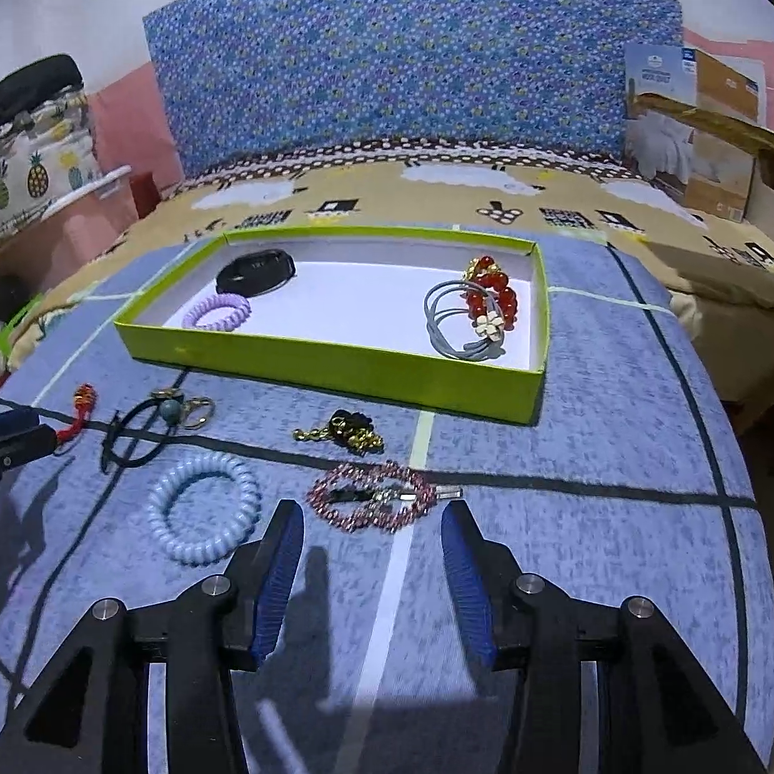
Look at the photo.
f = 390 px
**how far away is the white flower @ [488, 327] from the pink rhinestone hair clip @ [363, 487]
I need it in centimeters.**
10.9 cm

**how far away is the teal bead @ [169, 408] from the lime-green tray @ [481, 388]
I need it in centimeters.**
16.3 cm

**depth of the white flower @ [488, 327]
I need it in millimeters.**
196 mm

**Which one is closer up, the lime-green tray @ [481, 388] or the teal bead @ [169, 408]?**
the lime-green tray

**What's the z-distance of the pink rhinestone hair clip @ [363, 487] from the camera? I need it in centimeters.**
15.7 cm

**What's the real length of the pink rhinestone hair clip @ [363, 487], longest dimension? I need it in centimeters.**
6.3 cm

